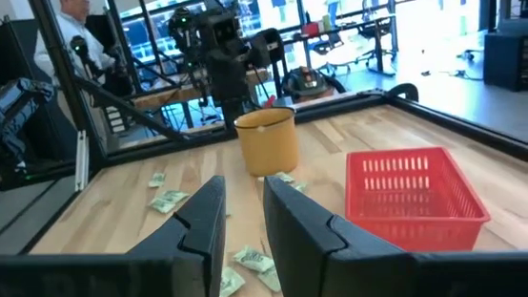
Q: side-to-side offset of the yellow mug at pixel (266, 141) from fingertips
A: right by 6.5 cm
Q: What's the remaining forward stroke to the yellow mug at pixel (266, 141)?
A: 39.3 cm
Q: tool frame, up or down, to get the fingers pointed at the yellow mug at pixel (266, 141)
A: down
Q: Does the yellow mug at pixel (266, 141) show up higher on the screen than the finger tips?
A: yes
